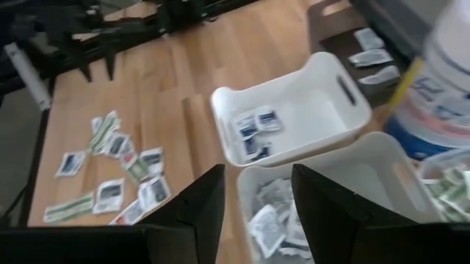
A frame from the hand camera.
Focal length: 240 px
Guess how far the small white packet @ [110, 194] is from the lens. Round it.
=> 16 inches.
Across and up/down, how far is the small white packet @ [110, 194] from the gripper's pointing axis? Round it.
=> Left by 9 inches, down by 8 inches.
